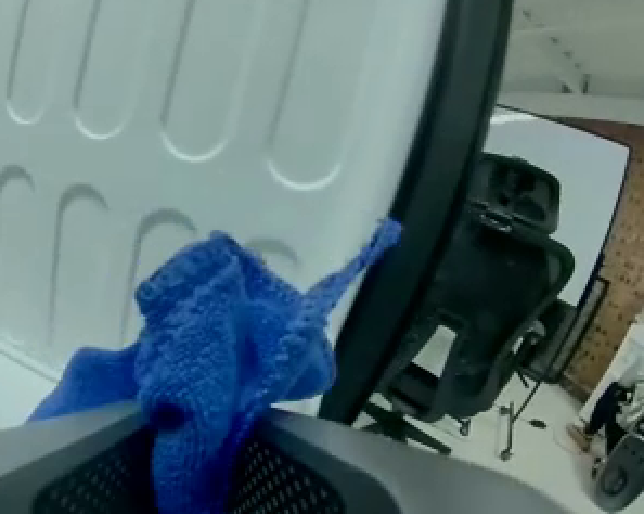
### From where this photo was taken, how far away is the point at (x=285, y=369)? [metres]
0.089 metres or so.

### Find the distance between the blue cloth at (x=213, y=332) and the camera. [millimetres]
Its depth is about 82 millimetres.

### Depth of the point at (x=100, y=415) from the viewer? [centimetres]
Roughly 7.0 centimetres from the viewpoint.

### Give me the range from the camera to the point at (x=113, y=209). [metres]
I'd estimate 0.153 metres.

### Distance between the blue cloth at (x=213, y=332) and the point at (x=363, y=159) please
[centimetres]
Just about 10.4 centimetres.

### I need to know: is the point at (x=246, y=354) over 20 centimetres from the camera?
Nope

